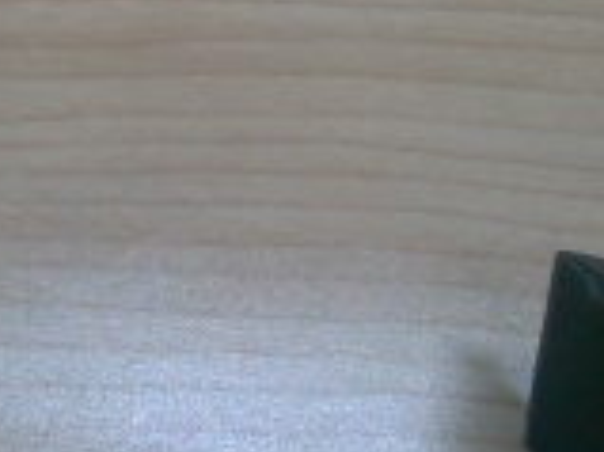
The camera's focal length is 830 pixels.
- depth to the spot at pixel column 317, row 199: 12.3 cm.
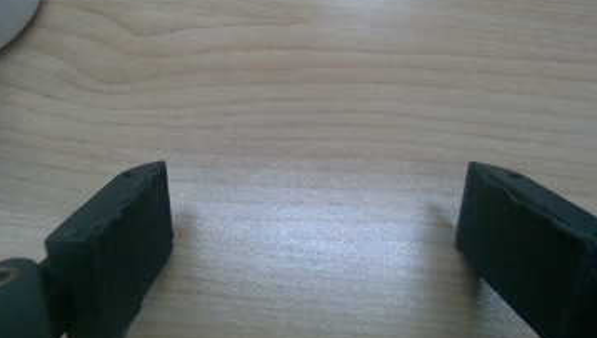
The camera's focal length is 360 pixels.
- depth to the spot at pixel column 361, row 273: 10.1 cm.
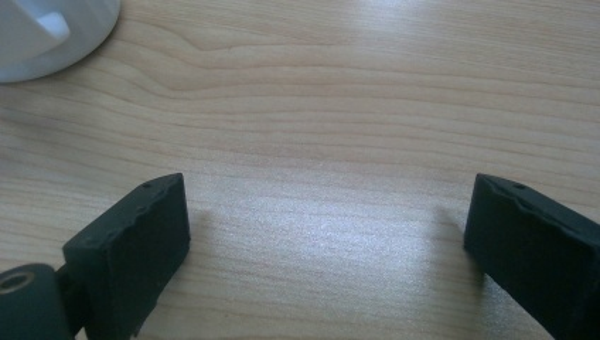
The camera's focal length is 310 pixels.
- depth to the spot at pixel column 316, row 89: 12.9 cm.
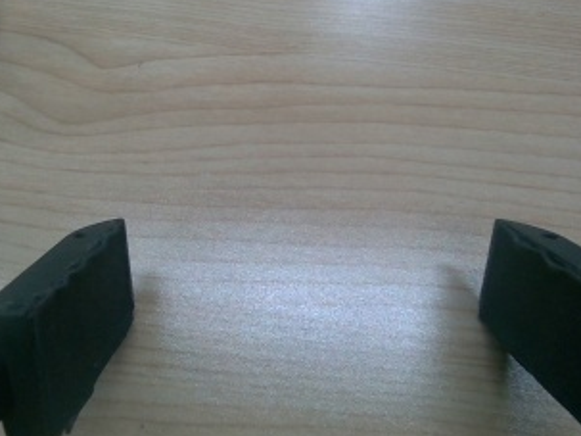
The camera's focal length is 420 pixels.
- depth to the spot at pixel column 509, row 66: 14.5 cm.
